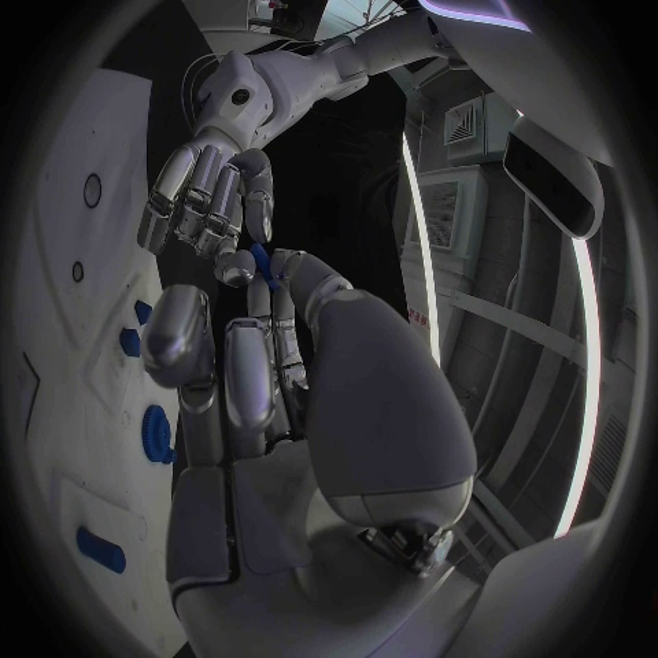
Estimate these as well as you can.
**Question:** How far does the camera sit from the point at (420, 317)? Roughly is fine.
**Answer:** 226 cm.

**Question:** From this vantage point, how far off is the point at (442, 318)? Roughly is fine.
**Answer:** 213 cm.

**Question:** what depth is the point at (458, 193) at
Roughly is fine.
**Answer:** 184 cm.

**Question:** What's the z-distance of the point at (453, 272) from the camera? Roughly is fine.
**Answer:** 198 cm.

